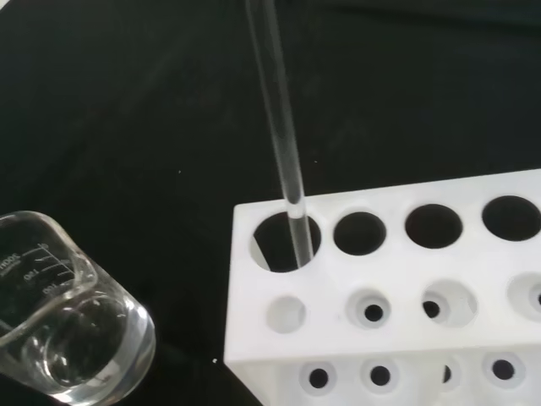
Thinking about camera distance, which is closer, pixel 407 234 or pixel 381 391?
pixel 407 234

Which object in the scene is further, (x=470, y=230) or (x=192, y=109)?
(x=192, y=109)

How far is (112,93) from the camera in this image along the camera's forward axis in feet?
1.447

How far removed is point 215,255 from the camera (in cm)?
32.5

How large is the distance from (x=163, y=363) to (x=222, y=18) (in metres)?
0.311

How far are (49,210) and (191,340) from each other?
16.1 centimetres

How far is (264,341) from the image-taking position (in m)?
0.192

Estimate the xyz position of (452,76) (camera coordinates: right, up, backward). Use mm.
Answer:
(126, 90, -366)

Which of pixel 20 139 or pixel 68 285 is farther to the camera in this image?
pixel 20 139

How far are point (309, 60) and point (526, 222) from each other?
24.9cm

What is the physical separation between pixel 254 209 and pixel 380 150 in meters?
0.144

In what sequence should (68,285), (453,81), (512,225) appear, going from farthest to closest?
(453,81) > (68,285) > (512,225)

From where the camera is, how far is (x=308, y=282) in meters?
0.201

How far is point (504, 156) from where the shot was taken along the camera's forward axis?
12.59 inches

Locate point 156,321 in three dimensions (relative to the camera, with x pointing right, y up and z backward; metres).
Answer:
(-0.069, -0.070, -0.308)

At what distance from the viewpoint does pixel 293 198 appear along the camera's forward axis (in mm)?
206

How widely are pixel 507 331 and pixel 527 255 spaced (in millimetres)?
31

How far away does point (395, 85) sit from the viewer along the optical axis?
374 mm

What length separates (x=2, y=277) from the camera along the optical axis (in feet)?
0.864

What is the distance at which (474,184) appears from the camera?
0.689ft

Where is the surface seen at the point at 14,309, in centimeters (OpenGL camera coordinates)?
(-13.6, -5.5, -27.4)

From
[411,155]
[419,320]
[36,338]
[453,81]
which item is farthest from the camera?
[453,81]

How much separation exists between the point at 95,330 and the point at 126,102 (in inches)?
8.68
